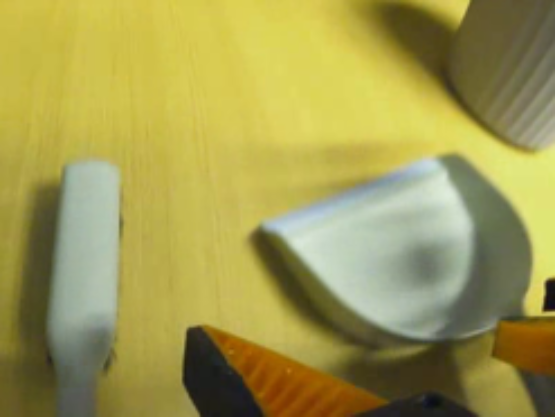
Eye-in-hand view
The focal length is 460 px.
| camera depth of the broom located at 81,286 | 189 mm |
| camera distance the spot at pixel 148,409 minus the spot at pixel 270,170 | -117 mm |
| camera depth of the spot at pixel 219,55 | 405 mm |
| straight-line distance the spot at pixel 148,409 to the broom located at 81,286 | 103 mm |
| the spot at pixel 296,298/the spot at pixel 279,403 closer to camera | the spot at pixel 279,403 |
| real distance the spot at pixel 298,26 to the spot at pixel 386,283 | 323 mm |
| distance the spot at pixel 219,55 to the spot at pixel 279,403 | 372 mm |
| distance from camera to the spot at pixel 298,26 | 471 mm |
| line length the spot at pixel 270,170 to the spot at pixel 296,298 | 113 mm |
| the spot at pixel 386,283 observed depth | 322 mm |
